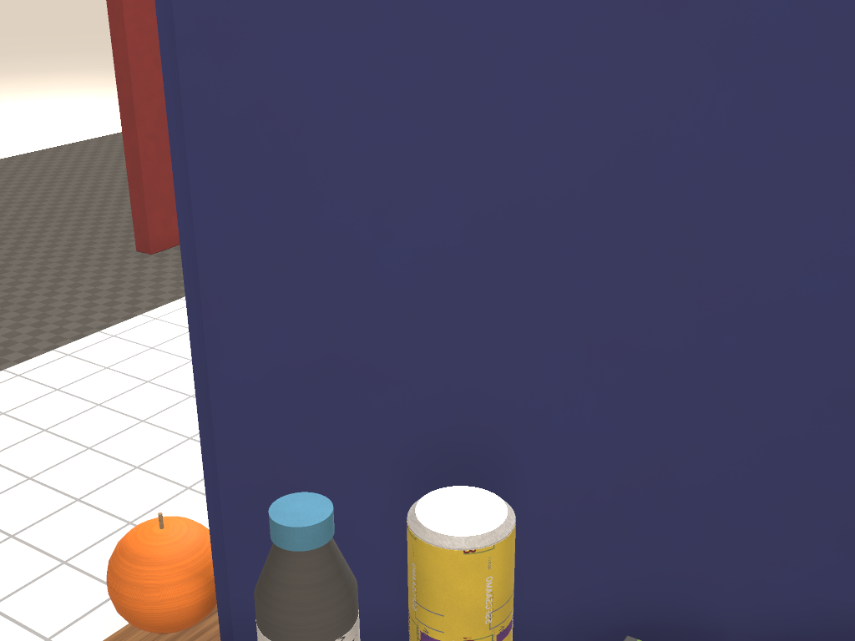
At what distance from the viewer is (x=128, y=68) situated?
3561 millimetres

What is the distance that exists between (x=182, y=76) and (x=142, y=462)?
1.377ft

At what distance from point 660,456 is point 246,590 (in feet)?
0.80

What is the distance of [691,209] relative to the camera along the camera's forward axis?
1.639ft

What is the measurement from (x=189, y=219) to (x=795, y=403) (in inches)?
12.79

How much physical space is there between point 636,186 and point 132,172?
346.3 cm

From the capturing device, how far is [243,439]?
21.68 inches

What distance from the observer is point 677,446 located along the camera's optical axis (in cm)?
54.8

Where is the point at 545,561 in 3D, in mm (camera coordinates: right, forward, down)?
(66, 577, 135)

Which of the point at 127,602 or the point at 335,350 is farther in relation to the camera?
the point at 127,602

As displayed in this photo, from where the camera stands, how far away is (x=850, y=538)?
56.8cm

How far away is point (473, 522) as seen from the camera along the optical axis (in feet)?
1.61

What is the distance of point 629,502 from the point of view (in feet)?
1.84

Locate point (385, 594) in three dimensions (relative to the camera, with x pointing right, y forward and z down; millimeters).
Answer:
(-24, 587, 156)

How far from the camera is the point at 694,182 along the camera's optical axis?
494 mm

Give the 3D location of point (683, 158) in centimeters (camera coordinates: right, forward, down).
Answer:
(12.2, 49.0, -7.7)

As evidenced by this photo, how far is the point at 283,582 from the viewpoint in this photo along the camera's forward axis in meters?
0.47

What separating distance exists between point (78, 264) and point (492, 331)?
11.343 ft

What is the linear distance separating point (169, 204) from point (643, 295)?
3.51 meters
